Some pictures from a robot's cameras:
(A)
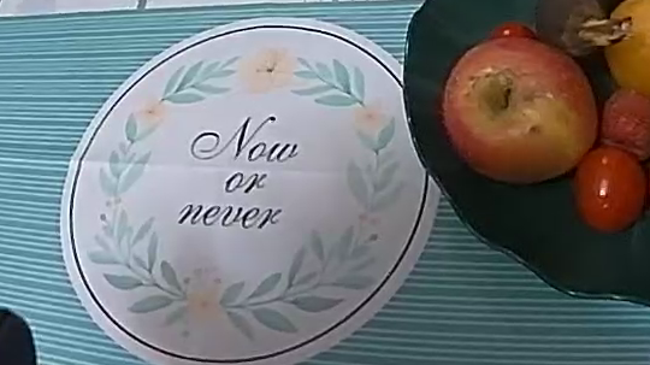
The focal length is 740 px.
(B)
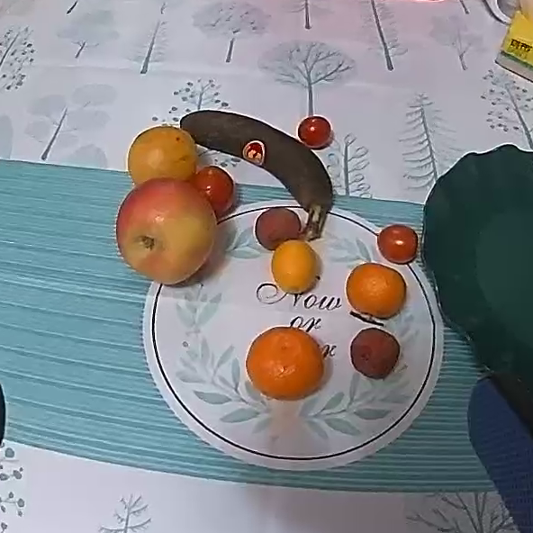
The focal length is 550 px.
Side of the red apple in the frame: left.
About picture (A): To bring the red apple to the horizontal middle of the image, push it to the left.
